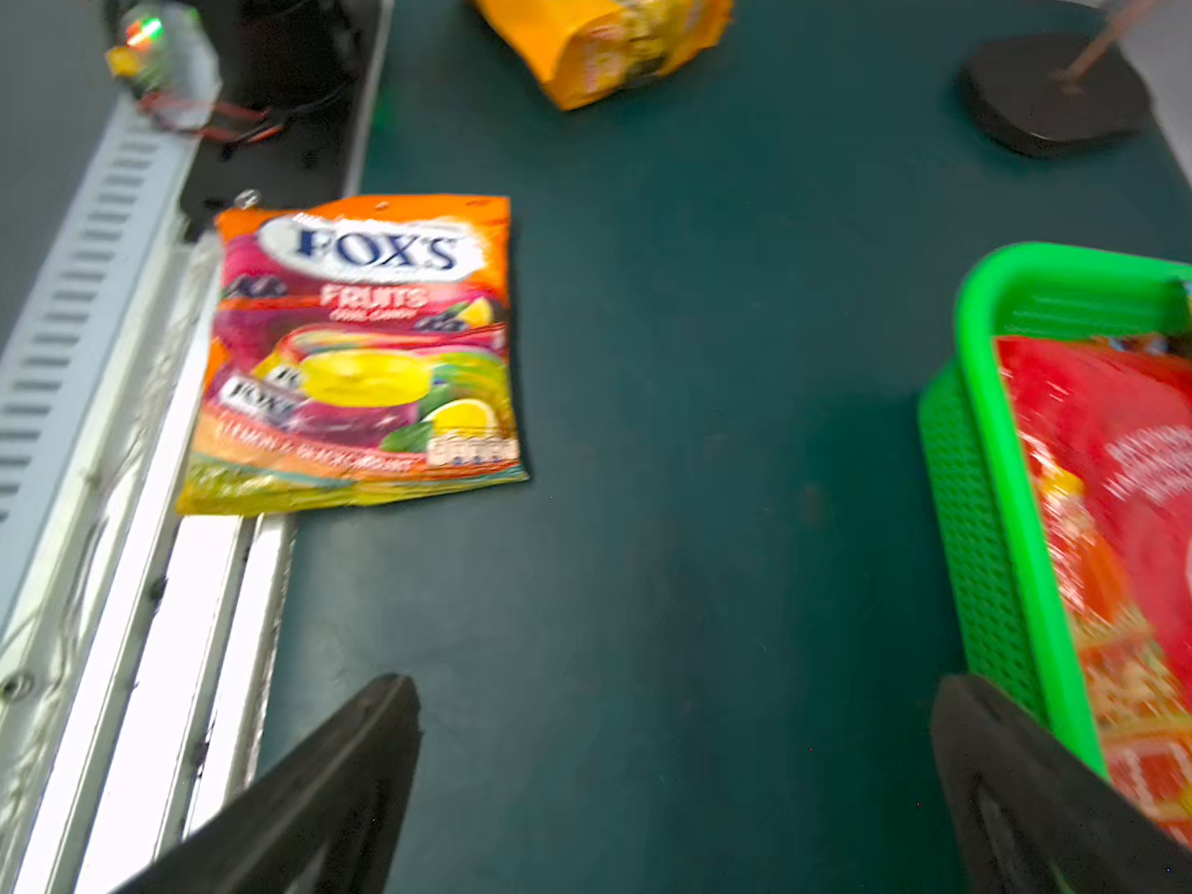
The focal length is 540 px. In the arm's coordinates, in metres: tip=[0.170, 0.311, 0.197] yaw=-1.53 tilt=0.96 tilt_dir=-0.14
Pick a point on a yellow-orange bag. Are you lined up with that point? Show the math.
Yellow-orange bag: pixel (606, 6)
Spot straight below the gripper: (569, 701)
Gap right in the image ≈ -0.016 m (as if seen from straight overhead; perspective puts the point's pixel right of the landing spot)
Gap up in the image ≈ 0.392 m
Image right, in the arm's axes = (cos(yaw), sin(yaw)) = (cos(-1.53), sin(-1.53)) = (0.041, -0.999)
Image up, in the arm's axes = (-sin(yaw), cos(yaw)) = (0.999, 0.041)
Move = gap right × image right + gap up × image up = -0.016 × (0.041, -0.999) + 0.392 × (0.999, 0.041) = (0.391, 0.032) m
Target = tip + move = (0.170, 0.311) + (0.391, 0.032) = (0.561, 0.343) m
Length of the move = √(0.391² + 0.032²) = 0.392 m
Lined up (within 0.02 m)? 0.392 ≥ 0.02, so no
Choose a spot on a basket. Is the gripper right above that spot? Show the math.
Basket: pixel (1049, 290)
Spot straight below the gripper: (569, 701)
Gap right in the image ≈ 0.241 m
Gap up in the image ≈ 0.193 m
Image right, in the arm's axes = (cos(yaw), sin(yaw)) = (cos(-1.53), sin(-1.53)) = (0.041, -0.999)
Image up, in the arm's axes = (-sin(yaw), cos(yaw)) = (0.999, 0.041)
Move = gap right × image right + gap up × image up = 0.241 × (0.041, -0.999) + 0.193 × (0.999, 0.041) = (0.203, -0.233) m
Target = tip + move = (0.170, 0.311) + (0.203, -0.233) = (0.373, 0.078) m
Length of the move = √(0.203² + (-0.233)²) = 0.309 m
Lined up (within 0.02 m)? 0.309 ≥ 0.02, so no
